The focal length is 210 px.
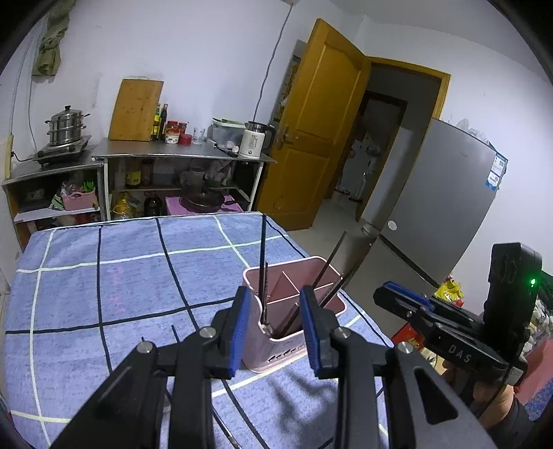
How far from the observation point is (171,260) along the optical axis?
1.372ft

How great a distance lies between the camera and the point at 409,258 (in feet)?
3.263

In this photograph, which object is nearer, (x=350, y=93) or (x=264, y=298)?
(x=264, y=298)

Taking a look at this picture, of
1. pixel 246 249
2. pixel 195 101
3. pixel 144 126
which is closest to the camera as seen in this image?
pixel 246 249

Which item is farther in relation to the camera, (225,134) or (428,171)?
(225,134)

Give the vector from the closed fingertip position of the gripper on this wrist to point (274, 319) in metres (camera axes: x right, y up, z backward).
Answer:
(0.002, -0.082, -0.156)

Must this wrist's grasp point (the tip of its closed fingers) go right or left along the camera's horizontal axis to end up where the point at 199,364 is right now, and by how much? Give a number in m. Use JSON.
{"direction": "left", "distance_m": 0.025}

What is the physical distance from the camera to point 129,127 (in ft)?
3.391

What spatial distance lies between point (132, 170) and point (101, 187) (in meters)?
0.363

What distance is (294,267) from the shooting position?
32.5 centimetres

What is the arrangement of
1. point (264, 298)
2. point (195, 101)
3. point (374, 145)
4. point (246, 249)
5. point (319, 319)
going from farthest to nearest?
point (374, 145) > point (195, 101) > point (246, 249) > point (264, 298) > point (319, 319)

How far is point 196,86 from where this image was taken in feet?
3.866

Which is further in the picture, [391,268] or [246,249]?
[391,268]

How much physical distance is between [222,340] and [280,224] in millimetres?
1969

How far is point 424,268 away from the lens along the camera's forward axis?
91.9cm

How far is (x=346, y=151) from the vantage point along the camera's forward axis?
10.429ft

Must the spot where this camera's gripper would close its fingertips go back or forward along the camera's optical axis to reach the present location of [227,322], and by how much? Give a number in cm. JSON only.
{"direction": "back", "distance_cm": 4.3}

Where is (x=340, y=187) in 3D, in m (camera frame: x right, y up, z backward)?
(1.206, 0.898, -3.637)

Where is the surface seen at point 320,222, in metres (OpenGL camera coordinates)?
(0.575, 0.175, -2.572)

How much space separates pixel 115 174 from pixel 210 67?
1013 millimetres

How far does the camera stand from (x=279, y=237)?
2.016 ft

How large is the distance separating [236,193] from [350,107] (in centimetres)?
131.5

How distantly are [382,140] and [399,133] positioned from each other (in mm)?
807

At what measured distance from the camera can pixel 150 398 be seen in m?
0.045

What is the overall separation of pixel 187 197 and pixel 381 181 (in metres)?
2.563

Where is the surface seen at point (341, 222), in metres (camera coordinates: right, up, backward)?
(0.942, 0.196, -2.832)

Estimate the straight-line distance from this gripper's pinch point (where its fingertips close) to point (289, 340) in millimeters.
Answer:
150
